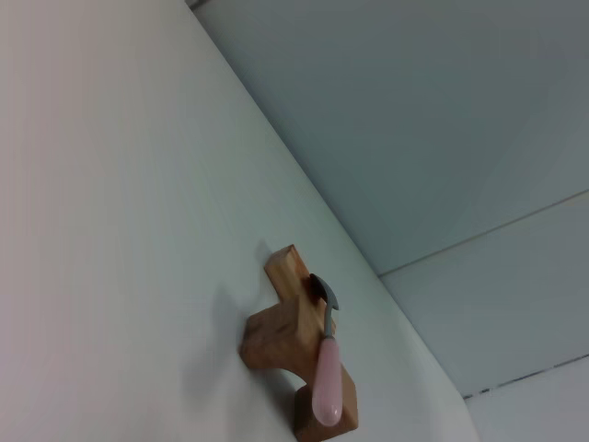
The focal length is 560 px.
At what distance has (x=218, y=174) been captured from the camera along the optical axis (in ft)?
1.073

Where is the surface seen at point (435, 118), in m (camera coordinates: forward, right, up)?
(0.545, 0.143, 0.102)

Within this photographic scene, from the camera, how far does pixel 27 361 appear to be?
139 millimetres

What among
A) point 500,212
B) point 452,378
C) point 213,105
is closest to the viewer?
point 213,105

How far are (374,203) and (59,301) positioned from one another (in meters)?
0.483

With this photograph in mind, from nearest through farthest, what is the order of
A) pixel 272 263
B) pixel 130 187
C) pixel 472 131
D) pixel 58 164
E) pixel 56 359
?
pixel 56 359 → pixel 58 164 → pixel 130 187 → pixel 272 263 → pixel 472 131

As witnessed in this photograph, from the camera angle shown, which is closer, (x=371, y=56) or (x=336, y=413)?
(x=336, y=413)

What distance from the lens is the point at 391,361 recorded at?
55.1 cm

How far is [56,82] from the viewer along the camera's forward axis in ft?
0.684

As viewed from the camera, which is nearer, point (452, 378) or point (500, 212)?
point (500, 212)

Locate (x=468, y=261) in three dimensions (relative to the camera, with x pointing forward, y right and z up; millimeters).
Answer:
(701, 225, -47)

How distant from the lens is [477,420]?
0.938m

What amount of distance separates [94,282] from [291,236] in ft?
0.802

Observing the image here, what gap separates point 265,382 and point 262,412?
0.017 metres

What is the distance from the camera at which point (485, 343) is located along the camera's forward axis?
0.846 metres

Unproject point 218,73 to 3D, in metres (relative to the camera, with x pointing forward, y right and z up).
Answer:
(0.428, -0.053, 0.114)

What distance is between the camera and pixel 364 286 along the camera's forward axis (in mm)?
594

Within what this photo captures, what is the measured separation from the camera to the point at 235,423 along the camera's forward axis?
21.9cm

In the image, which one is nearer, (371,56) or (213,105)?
(213,105)

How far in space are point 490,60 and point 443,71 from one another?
0.139 ft

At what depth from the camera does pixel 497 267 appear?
0.716 metres

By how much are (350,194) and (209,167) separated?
305 mm
